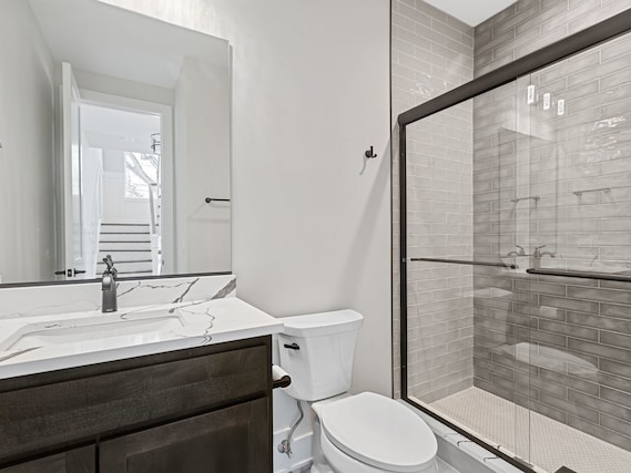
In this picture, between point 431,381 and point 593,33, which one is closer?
point 593,33

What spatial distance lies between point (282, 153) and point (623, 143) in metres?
1.54

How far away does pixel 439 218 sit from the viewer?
2111mm

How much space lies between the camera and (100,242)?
4.38 feet

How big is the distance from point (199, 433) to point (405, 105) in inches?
76.9

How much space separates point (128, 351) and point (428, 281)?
5.59ft

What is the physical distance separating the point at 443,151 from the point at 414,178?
240mm

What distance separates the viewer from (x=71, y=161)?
130 cm

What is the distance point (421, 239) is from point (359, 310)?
0.58 metres

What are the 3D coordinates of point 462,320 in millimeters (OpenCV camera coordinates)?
(919, 524, 2171)

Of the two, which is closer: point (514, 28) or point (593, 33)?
point (593, 33)

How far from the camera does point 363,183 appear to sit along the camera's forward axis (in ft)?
6.39

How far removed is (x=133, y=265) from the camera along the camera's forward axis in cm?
137

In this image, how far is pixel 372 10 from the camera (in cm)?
199

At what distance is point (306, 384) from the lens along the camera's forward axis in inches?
60.3

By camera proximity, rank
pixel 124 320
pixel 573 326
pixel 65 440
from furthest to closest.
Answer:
1. pixel 573 326
2. pixel 124 320
3. pixel 65 440

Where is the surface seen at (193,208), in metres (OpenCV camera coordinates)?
(-0.51, -0.12, 1.50)

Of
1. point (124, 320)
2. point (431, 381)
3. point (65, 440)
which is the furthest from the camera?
point (431, 381)

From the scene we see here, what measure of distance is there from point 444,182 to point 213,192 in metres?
1.36

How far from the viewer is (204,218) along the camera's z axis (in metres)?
1.50

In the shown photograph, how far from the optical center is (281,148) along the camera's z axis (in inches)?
66.0

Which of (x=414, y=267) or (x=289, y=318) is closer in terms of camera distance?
(x=289, y=318)

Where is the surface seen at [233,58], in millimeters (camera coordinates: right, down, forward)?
(-354, -774, 1548)
